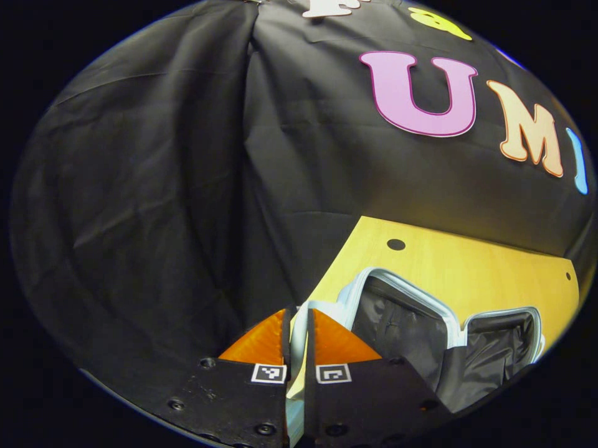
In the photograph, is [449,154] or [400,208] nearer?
[449,154]

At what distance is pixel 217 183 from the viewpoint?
54.3 cm

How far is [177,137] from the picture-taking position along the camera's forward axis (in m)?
0.39

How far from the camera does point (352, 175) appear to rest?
1.809ft

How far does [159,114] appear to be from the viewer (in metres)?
0.32

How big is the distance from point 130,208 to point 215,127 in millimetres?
346

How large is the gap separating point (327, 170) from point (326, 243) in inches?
11.13

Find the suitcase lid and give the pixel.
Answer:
(402, 311)

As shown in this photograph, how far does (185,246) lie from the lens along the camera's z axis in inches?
18.62

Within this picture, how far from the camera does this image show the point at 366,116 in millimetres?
422

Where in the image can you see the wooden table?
(464,267)

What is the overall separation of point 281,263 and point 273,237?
127 millimetres

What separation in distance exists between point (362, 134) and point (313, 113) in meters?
0.15

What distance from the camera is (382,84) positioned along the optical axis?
0.34 metres

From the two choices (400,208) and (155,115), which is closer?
(155,115)

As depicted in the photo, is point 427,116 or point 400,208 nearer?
point 427,116

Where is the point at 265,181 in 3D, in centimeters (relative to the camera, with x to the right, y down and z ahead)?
(-12.7, -18.1, 72.0)

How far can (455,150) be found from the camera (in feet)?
1.16

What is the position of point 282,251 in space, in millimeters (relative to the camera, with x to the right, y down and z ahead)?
(-62, 118, 739)
